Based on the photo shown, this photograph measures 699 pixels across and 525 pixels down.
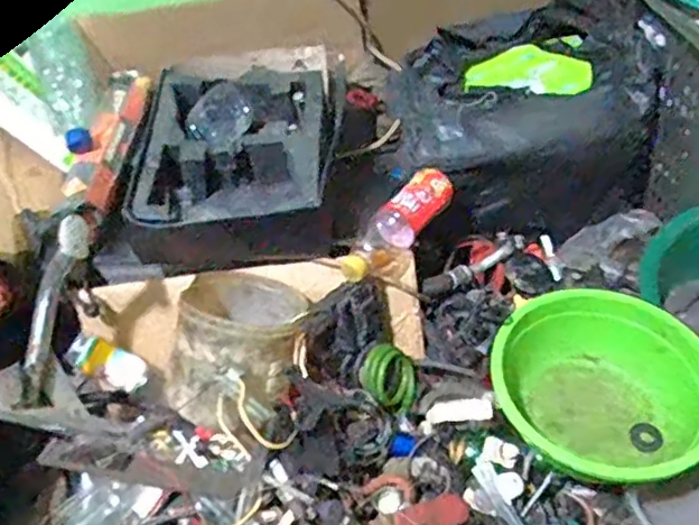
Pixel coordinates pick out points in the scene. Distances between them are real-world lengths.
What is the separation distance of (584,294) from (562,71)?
1.220 ft

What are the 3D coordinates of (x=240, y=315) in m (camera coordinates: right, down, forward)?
(-0.130, 0.063, 0.792)

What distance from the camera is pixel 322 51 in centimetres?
93.2

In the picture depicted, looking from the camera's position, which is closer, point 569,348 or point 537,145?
point 569,348

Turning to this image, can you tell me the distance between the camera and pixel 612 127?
0.935 metres

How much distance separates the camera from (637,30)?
2.941 ft

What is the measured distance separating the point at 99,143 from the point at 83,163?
0.037 meters

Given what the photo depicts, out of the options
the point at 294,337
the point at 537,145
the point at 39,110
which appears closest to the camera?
the point at 294,337

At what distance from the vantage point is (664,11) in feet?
2.747

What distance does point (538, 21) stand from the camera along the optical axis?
1.034 meters

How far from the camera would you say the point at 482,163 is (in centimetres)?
89.9

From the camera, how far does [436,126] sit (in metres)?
0.862

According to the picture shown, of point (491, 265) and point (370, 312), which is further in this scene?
point (491, 265)

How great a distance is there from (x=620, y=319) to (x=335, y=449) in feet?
1.137

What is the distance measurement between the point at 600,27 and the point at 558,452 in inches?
24.72

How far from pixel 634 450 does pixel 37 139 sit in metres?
0.811

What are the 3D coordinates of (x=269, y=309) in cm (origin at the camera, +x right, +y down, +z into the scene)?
(-9.5, 5.5, 79.3)

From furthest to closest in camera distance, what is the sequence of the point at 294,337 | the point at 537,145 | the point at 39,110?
the point at 537,145, the point at 39,110, the point at 294,337

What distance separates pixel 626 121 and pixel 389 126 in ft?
1.076

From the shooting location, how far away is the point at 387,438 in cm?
73.6

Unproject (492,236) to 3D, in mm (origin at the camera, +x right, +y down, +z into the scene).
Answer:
(201, -37, 938)

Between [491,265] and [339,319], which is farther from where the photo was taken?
[491,265]

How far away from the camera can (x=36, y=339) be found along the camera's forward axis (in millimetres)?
683
